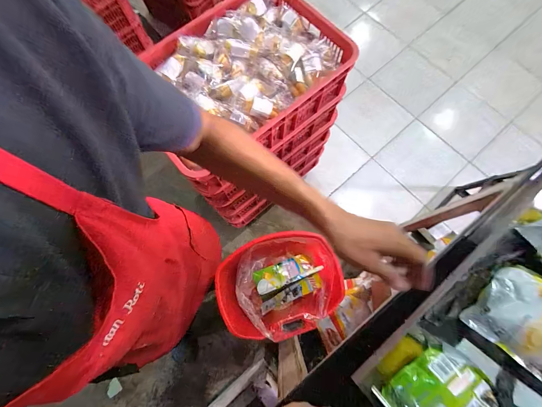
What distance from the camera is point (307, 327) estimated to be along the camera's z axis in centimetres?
76.7

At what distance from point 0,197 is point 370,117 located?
67.95 inches

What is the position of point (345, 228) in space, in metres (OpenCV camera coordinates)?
(0.097, 0.033, 0.338)

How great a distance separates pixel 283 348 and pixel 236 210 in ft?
1.73

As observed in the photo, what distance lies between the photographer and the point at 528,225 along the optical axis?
42.4 cm

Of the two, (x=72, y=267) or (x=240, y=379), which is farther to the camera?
(x=240, y=379)

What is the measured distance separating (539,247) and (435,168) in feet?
4.25

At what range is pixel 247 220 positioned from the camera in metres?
1.27

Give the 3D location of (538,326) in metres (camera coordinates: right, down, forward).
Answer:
(0.361, 0.166, 0.347)

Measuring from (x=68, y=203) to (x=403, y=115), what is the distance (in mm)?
1823

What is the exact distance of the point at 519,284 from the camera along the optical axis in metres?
0.39

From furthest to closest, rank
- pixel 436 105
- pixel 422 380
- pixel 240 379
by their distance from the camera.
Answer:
pixel 436 105 > pixel 240 379 > pixel 422 380

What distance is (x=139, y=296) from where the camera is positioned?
0.34 m

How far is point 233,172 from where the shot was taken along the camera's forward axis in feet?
1.28

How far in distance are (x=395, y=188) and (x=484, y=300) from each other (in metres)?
1.19

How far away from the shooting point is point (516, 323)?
361 millimetres

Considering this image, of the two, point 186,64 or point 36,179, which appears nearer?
point 36,179

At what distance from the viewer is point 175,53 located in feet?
2.43

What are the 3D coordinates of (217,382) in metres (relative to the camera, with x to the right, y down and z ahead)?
(-0.254, 0.854, 1.233)

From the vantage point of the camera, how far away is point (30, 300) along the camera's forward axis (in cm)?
19.6

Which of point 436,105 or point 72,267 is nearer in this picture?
point 72,267

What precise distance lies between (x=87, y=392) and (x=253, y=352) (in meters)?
0.77

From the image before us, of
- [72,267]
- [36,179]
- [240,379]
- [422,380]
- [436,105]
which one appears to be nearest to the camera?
[36,179]
